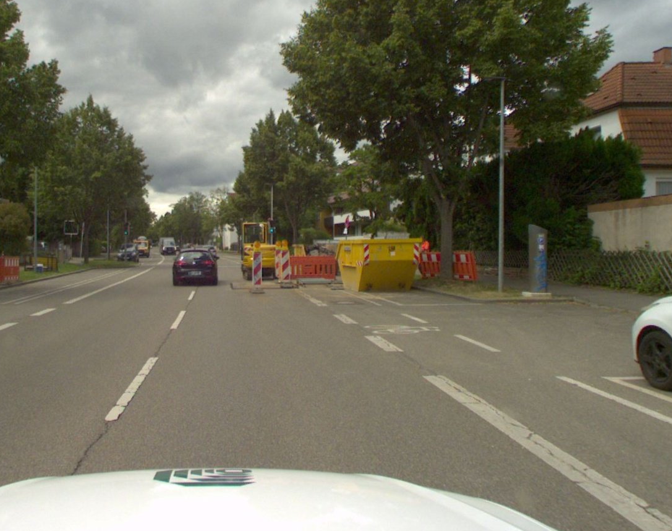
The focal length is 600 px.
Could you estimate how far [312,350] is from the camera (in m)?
8.77

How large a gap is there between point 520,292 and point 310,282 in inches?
278

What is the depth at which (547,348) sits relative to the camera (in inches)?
370

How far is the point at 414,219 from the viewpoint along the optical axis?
3290 cm

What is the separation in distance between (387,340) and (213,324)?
3.50 meters

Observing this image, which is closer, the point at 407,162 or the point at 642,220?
the point at 642,220

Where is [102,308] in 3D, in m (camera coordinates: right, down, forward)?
(-5.79, 1.08, 14.03)

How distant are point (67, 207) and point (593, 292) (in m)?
32.5

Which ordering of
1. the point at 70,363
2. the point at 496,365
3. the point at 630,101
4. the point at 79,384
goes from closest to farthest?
1. the point at 79,384
2. the point at 70,363
3. the point at 496,365
4. the point at 630,101

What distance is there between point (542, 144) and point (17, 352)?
19.1 meters

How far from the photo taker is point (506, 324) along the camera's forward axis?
39.0ft

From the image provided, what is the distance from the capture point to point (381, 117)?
21.4 metres

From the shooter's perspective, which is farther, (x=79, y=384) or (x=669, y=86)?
(x=669, y=86)

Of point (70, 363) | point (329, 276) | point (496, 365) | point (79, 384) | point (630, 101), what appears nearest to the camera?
point (79, 384)

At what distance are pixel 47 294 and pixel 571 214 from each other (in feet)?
56.8

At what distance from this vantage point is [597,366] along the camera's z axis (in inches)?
326

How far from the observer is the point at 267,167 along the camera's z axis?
161 ft

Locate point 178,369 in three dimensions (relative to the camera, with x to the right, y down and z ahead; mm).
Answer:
(-1990, 1295, 7306)

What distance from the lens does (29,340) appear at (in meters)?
9.07

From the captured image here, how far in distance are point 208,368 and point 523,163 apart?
56.3 ft

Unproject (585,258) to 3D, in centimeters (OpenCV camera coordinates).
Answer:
(724, -27, 2066)

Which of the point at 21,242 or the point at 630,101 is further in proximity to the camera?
the point at 21,242

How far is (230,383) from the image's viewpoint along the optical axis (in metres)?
6.69
